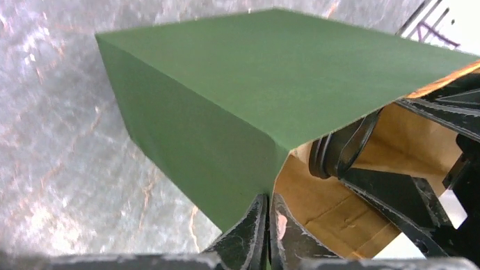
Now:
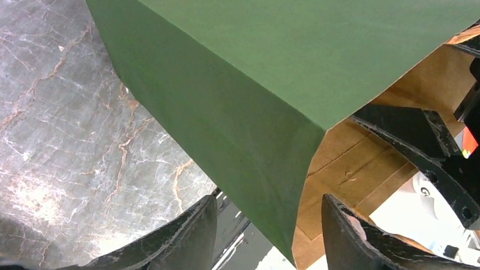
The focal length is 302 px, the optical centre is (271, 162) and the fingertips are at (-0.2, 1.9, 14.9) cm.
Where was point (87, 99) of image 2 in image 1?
[116, 151]
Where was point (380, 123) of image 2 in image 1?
[369, 189]
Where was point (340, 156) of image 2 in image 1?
[338, 205]
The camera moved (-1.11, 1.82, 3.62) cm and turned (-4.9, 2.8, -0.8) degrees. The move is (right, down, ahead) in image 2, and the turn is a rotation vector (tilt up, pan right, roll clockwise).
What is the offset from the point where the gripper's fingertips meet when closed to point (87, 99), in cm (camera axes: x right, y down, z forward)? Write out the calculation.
Same point in image 1: (116, 151)
Lens distortion: small
Corrected for the turn = (116, 151) rotated by (4.9, -2.8, 0.8) degrees = (96, 122)
Disparity in y = 122 - 99 = 23 px
Pixels from centre = 122 - 162 = -40 px
Depth = (focal length × move down - pixels from centre × move ahead) / disparity = (302 × 1.82 - (-40) × 3.62) / 23 = (549.64 - (-144.8)) / 23 = 694.44 / 23 = 30.2 cm
Right of the camera ≈ -18.7 cm
Down from the camera ≈ -6.3 cm
Offset = (right, down, depth) - fingertips = (-18.7, -6.3, 30.2) - (-0.2, 1.9, 14.9) = (-18.5, -8.2, 15.3) cm
Between the fingers? no
